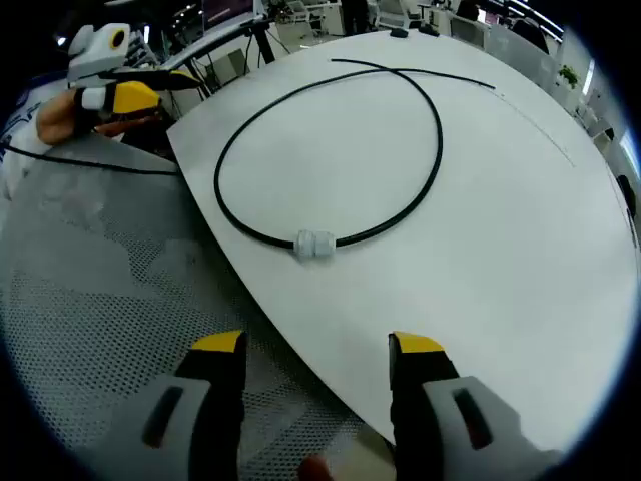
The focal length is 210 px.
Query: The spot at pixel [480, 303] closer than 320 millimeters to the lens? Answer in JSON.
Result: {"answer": true}
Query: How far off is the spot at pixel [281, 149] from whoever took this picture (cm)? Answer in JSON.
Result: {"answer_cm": 23.5}
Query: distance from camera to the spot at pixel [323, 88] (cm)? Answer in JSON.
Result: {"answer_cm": 28.6}
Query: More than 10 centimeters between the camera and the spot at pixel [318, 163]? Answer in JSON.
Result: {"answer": true}
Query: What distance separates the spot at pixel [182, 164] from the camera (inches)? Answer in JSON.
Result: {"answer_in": 10.7}
